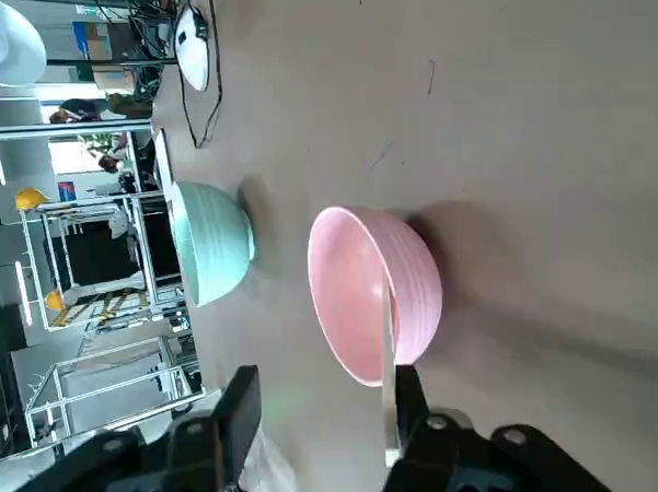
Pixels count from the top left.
- approach-axis distance from the gripper tips to the pink bowl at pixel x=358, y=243: 0.170m
- the pink bowl offset left or right of the gripper: 0.013m to the right
